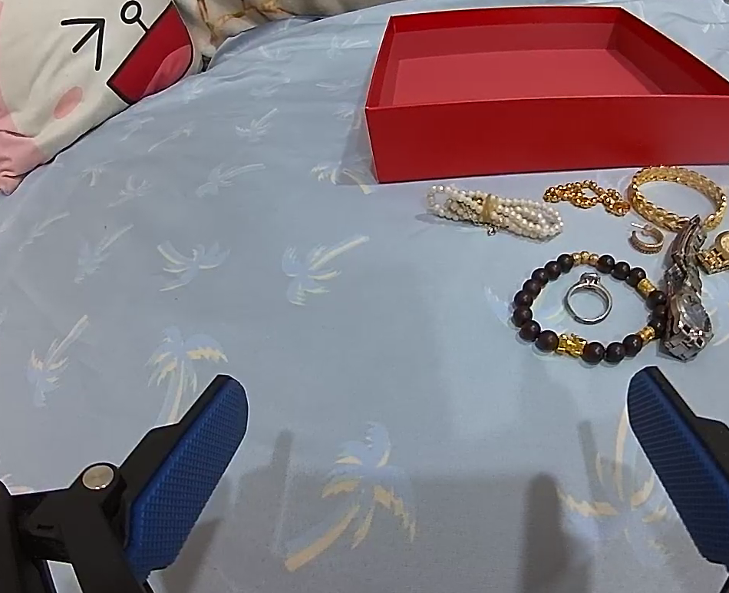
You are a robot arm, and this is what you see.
Input: Estimate the camera's range to the bunny cushion at column 66, row 45. Reply in plain English.
Output: I'd say 15.9 in.
Input: Estimate the camera's range to the empty red box at column 557, row 130. Reply in plain English.
Output: I'd say 9.3 in.
Input: Estimate the camera's range to the spot at pixel column 394, row 210. Reply in plain English.
Output: I'd say 10.0 in.
Input: Estimate the camera's range to the spot at pixel column 714, row 228. Reply in plain English.
Output: I'd say 7.7 in.
Input: Estimate the camera's range to the spot at pixel column 183, row 359. Reply in plain English.
Output: I'd say 8.0 in.
Input: Estimate the camera's range to the spot at pixel column 584, row 483. Reply in plain English.
Output: I'd say 5.2 in.
Input: the spot at pixel column 282, row 584 vs the spot at pixel column 225, row 68, which is further away
Reply in plain English.
Output: The spot at pixel column 225, row 68 is more distant.
Input: Estimate the distance from the camera to the spot at pixel column 317, row 389. Reply in plain English.
Output: That's 7.1 in.
